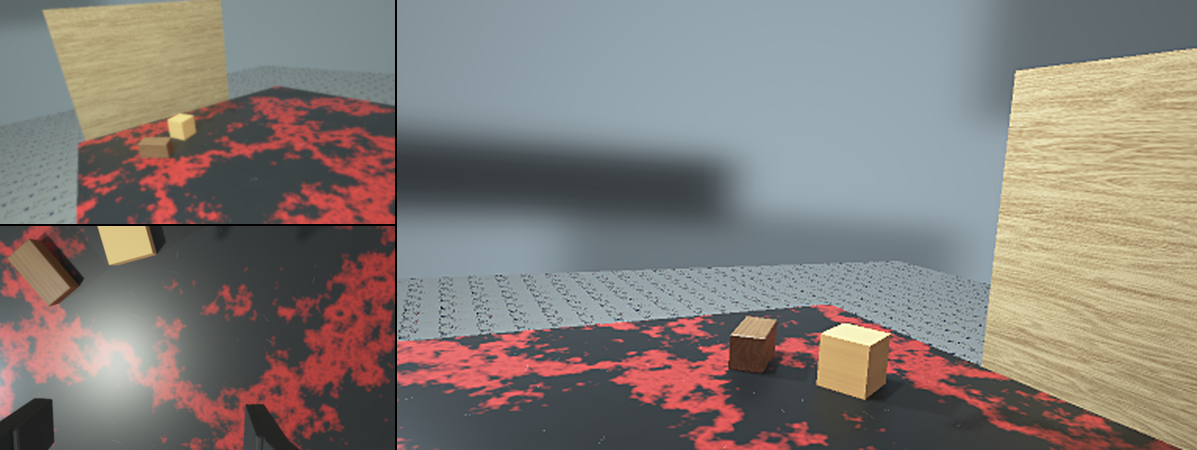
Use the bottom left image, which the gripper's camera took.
The point at [158, 344] lies at roughly 440 millimeters from the camera.
The point at [118, 426] lies at roughly 457 millimeters from the camera.
The point at [106, 280] lies at roughly 427 millimeters from the camera.
